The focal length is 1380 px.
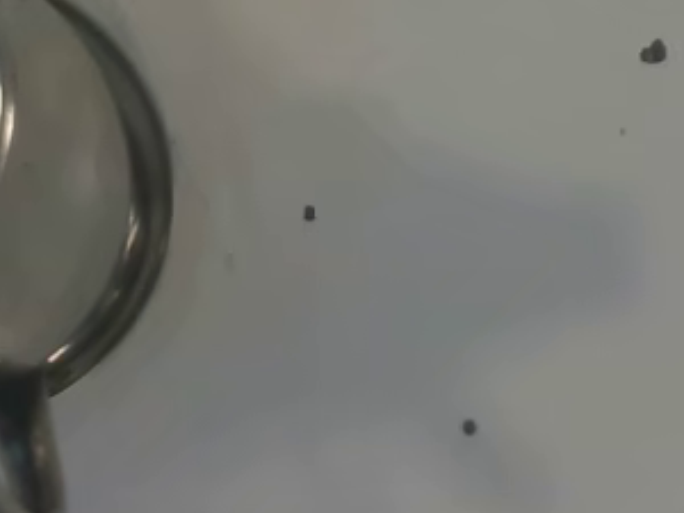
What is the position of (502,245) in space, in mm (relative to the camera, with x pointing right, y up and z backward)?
(34, 2, -289)

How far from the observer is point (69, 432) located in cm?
28.9

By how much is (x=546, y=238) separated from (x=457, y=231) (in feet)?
0.06

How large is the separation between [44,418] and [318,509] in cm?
5.9

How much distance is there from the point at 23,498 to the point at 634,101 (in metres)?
0.15

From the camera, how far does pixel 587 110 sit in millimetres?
292

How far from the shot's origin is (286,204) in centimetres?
29.3

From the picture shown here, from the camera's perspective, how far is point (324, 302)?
0.951 ft

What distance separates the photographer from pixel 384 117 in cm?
29.4

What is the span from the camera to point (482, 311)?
0.945ft

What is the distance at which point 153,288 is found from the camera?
291 mm

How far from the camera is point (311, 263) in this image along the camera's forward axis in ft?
0.95

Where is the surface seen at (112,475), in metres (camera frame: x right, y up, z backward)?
(-0.047, -0.045, -0.288)

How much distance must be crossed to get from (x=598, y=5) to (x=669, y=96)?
0.080ft

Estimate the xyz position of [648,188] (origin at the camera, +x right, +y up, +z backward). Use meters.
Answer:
(0.064, 0.014, -0.290)

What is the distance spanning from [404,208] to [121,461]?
7.9cm

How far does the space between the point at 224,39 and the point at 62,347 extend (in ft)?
0.24

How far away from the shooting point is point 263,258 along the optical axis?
0.29 meters
